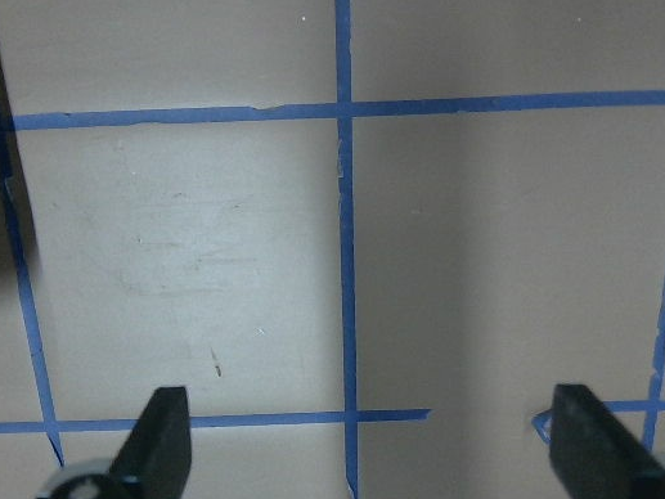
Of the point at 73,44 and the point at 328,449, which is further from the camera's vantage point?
the point at 328,449

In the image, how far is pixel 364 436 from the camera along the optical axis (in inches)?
19.01

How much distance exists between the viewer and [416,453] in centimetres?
48.8

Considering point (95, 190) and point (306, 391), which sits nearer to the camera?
point (95, 190)

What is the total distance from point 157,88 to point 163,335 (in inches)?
7.15

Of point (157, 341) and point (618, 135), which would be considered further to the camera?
point (157, 341)

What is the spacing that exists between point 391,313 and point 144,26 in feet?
0.86

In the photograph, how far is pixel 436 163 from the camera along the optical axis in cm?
42.2

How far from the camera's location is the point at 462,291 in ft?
1.47

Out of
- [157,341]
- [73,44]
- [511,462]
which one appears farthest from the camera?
[511,462]

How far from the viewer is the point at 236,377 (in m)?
0.47

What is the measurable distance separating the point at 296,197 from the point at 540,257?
0.18 m

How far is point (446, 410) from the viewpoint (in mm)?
477

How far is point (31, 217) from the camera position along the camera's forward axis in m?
0.43

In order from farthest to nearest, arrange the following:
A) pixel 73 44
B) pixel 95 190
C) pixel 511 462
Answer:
pixel 511 462 → pixel 95 190 → pixel 73 44

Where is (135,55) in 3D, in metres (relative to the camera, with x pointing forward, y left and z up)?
(0.398, 0.131, 0.128)

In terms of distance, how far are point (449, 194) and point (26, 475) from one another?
16.04 inches

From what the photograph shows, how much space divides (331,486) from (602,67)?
1.238ft

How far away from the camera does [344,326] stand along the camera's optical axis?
1.495 ft

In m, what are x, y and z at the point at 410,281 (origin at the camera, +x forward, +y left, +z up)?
(0.446, -0.058, -0.023)

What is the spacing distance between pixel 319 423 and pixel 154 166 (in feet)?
0.77

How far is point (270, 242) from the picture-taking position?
436 millimetres

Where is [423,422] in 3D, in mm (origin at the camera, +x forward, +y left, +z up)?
(480, -73, -138)
